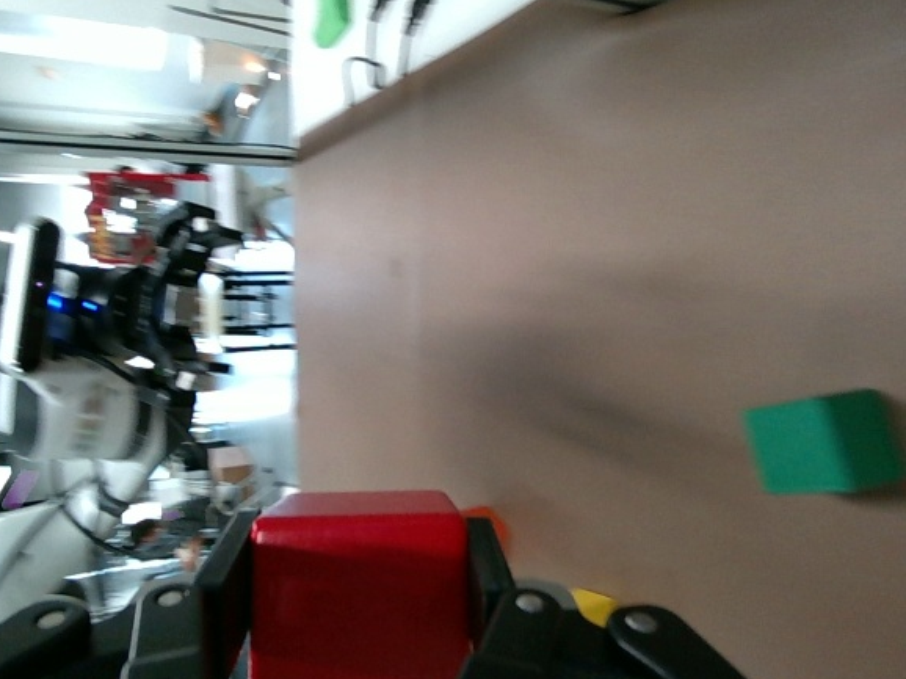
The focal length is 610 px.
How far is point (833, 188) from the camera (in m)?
0.353
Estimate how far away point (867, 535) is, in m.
0.343
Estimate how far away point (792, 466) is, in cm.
33.2
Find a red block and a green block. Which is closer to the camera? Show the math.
Red block: at (361, 571), depth ≈ 14.0 cm
Green block: at (831, 442), depth ≈ 31.4 cm
Comparison: 14.0 < 31.4
Closer to the camera: red block
